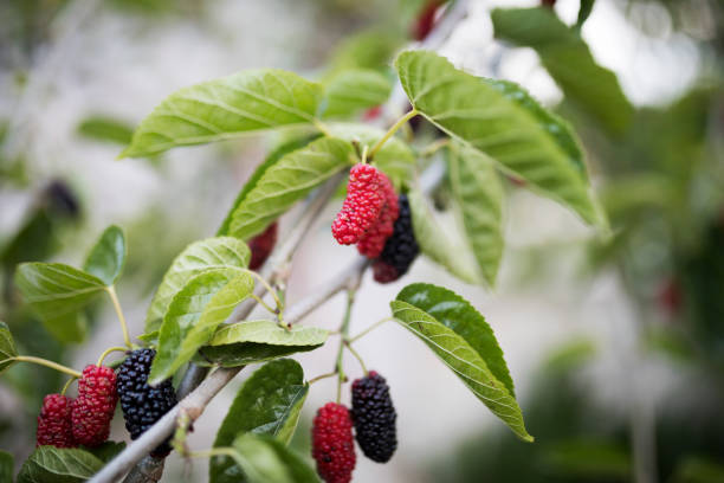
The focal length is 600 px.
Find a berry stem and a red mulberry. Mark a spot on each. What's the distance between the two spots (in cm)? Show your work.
Berry stem: at (342, 341), depth ≈ 15.9 cm
Red mulberry: at (382, 224), depth ≈ 15.9 cm
Difference across the image ≈ 3.2 cm
Depth difference = 15.9 - 15.9 = 0.0 cm
Distance = sqrt(difference across the image^2 + depth difference^2) = sqrt(3.2^2 + 0.0^2) = 3.2 cm
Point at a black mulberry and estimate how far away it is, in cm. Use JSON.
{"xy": [143, 397], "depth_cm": 13.3}
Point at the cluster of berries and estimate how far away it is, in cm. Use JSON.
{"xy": [103, 405], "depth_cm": 13.8}
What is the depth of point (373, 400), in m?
0.154
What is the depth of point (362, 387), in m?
0.155
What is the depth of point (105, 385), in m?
0.140
